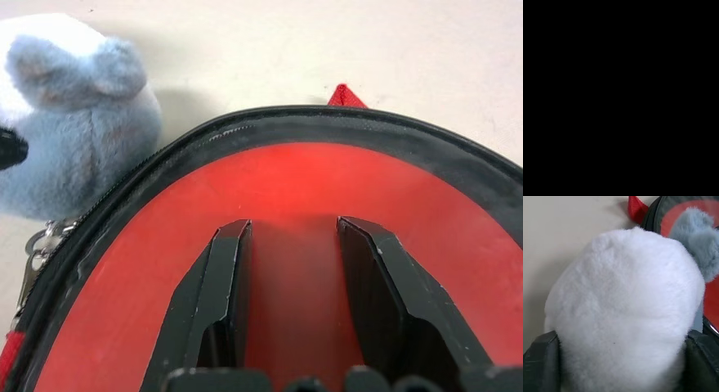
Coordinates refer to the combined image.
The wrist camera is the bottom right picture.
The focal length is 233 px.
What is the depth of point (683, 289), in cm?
8.2
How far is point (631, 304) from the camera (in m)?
0.077
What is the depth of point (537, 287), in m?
0.125
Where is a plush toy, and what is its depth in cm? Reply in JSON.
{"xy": [624, 331], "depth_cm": 7.6}
